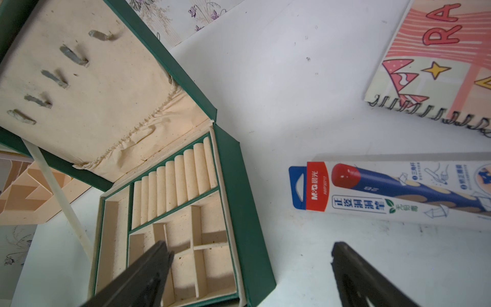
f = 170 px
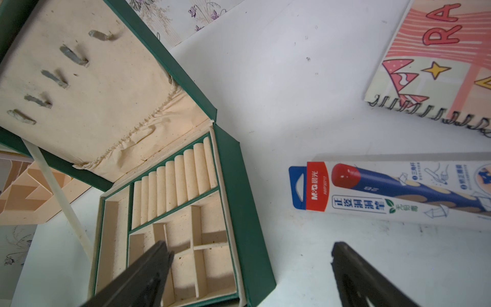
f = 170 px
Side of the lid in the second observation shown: left.
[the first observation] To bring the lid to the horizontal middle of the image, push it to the right.
